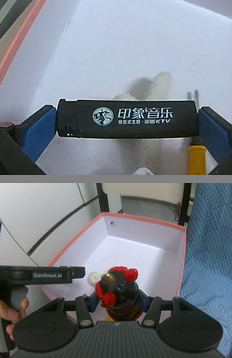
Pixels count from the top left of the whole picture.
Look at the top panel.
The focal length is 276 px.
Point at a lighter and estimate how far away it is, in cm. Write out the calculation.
Position in the image: (129, 119)
Edges: (126, 139), (126, 100)
Apparent size = 139 - 100 = 39 px
Real size ≈ 2.0 cm
Distance = focal length · real size / apparent size = 276 · 2.0 / 39 = 14.2 cm
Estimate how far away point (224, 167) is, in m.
0.071
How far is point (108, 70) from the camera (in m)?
0.314
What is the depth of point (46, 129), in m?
0.123
